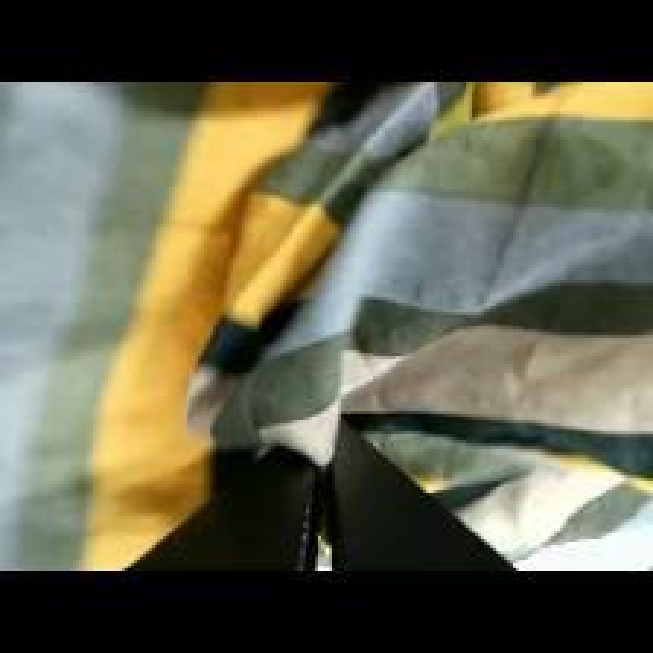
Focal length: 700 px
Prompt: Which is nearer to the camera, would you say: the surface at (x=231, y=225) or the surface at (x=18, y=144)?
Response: the surface at (x=18, y=144)

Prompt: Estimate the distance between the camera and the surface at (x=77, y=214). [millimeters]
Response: about 149 millimeters

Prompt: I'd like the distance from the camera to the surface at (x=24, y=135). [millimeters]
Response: about 138 millimeters

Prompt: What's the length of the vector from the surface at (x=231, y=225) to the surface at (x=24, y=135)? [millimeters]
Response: about 52 millimeters

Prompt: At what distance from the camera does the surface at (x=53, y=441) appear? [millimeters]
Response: about 166 millimeters

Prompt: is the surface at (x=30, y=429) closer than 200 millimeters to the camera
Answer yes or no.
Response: yes

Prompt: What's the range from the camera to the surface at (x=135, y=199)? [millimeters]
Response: about 156 millimeters

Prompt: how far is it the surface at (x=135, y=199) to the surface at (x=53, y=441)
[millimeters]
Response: about 60 millimeters

